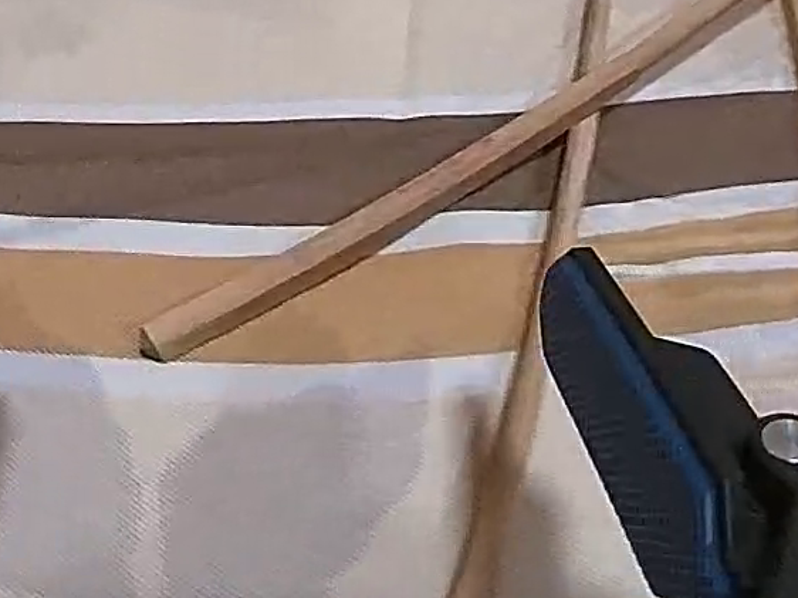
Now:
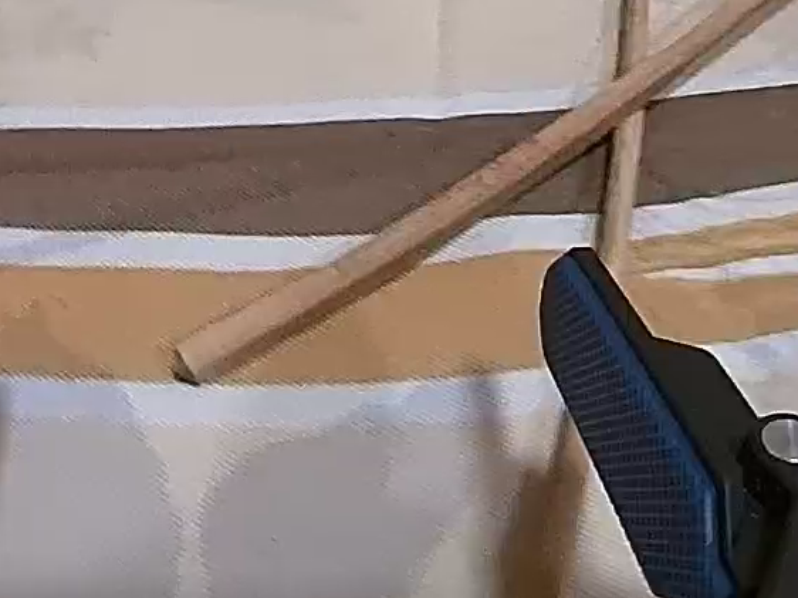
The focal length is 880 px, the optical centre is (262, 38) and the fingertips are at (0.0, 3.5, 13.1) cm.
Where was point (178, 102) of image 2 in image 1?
[155, 99]
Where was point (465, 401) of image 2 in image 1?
[415, 382]
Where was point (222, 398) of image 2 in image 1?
[184, 374]
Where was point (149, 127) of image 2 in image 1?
[127, 122]
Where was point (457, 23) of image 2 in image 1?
[424, 28]
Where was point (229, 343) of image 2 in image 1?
[192, 323]
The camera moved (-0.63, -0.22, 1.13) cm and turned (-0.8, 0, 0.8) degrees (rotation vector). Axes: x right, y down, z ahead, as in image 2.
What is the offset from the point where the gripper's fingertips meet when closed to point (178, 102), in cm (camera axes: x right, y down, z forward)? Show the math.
In image 1: (155, 99)
Lens distortion: small
Without the rotation = (155, 99) rotated by (0.8, 0, -0.8) degrees = (156, 88)
Shift in x = 156 - 178 = -22 px
Pixels from centre = 156 - 262 = -106 px
Depth = (focal length * move right - pixels from centre * move ahead) / shift = (880 * (-0.63) - (-106) * 1.13) / (-22) = (-554.4 - (-119.78)) / (-22) = -434.62 / (-22) = 19.8 cm
Right of the camera = (x - centre x) * depth / focal length = (178 - 262) * 19.8 / 880 = -1.9 cm
Down from the camera = (y - centre y) * depth / focal length = (102 - 38) * 19.8 / 880 = 1.4 cm
Offset = (right, down, depth) - fingertips = (-1.9, 1.4, 19.8) - (0.0, 3.5, 13.1) = (-1.9, -2.1, 6.7) cm
Between the fingers? no
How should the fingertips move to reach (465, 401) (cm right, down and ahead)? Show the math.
In image 1: (415, 382)
Lens distortion: too large to triangulate
Estimated depth ≈ 14.0 cm
Right of the camera ≈ 3.5 cm
Down from the camera ≈ 6.3 cm
Offset = (right, down, depth) - fingertips = (3.5, 6.3, 14.0) - (0.0, 3.5, 13.1) = (3.5, 2.8, 0.9) cm
Between the fingers? no
